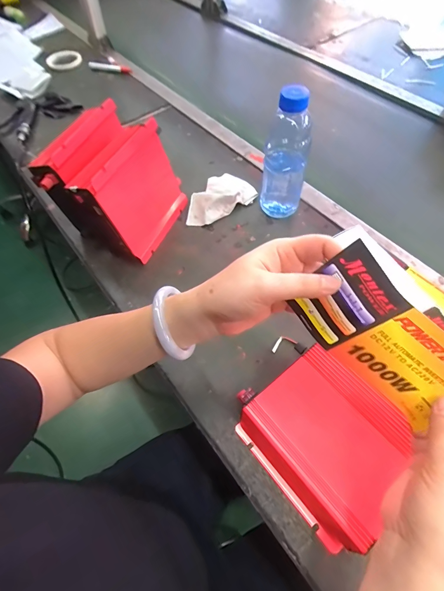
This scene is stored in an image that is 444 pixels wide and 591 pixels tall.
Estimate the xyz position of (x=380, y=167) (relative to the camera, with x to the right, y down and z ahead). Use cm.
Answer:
(40.1, -32.3, 81.5)

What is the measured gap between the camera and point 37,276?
1.406 metres

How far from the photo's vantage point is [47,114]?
73.2cm

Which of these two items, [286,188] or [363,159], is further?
[363,159]

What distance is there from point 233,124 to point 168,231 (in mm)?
963

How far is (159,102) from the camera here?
78.0 cm

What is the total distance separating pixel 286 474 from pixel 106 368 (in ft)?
0.789

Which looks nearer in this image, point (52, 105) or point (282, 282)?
point (282, 282)

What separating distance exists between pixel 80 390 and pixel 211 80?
4.068 ft

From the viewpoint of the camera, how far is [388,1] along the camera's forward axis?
157.4 cm

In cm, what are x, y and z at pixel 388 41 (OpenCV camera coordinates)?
(47.8, -73.1, 92.5)

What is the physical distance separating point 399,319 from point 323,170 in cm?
70.5

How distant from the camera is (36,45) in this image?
881 millimetres

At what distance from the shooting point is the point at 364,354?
25.8 centimetres

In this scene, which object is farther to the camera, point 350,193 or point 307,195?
point 350,193

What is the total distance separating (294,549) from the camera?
13.73 inches

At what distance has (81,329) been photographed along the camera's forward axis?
35.0cm

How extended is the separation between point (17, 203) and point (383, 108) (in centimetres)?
142.6

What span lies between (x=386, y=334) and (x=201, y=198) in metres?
0.462

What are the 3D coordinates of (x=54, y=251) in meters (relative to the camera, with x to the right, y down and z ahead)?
(-0.720, -0.189, 1.384)

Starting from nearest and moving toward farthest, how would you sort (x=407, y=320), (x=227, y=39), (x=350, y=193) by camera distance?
(x=407, y=320) → (x=350, y=193) → (x=227, y=39)

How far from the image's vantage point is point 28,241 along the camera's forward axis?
1365mm

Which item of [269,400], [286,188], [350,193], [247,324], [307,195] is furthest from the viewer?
[350,193]
